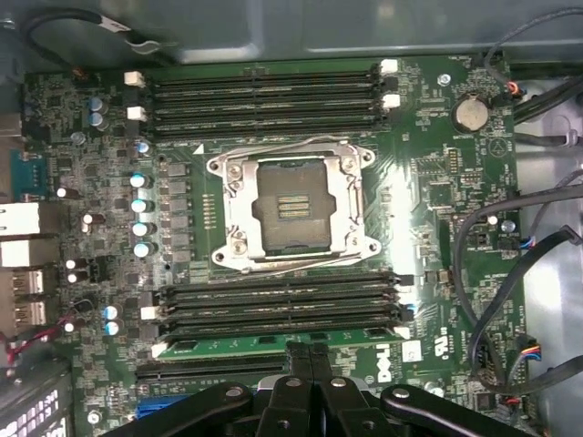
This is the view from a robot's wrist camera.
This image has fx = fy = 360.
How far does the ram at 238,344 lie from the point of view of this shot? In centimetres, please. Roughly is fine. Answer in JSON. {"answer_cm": 20}
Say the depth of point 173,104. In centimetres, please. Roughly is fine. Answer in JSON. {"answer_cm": 22}
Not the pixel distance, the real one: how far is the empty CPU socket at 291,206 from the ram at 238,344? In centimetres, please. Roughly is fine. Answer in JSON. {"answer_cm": 9}
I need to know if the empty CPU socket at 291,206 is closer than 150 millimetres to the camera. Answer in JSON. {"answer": false}
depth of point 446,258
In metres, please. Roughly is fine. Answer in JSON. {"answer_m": 0.23}
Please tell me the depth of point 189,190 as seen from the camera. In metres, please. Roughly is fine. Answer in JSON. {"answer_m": 0.22}
